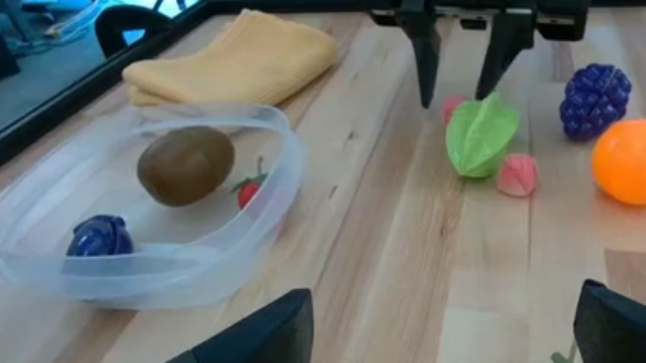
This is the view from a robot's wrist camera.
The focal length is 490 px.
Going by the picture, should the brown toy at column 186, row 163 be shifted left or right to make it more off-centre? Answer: Left.
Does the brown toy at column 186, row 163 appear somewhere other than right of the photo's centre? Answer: Yes.
